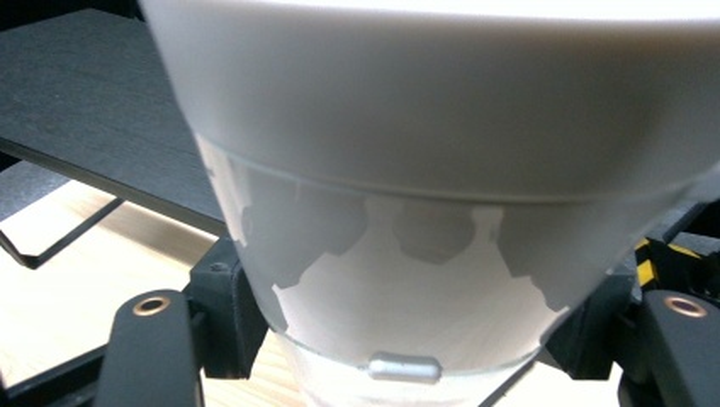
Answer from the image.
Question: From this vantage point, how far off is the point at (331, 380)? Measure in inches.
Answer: around 3.0in

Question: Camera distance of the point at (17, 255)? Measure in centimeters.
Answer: around 39.6cm

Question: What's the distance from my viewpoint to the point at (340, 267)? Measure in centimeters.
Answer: around 5.1cm

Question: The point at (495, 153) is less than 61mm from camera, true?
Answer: yep

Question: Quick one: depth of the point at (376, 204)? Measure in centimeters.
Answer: around 4.2cm

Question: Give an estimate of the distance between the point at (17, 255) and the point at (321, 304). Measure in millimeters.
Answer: around 496mm

